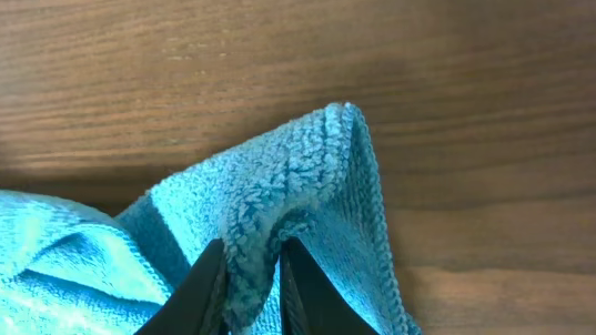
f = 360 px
Prompt: Report fingertip-to-cloth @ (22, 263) range.
Response: ~11.6cm

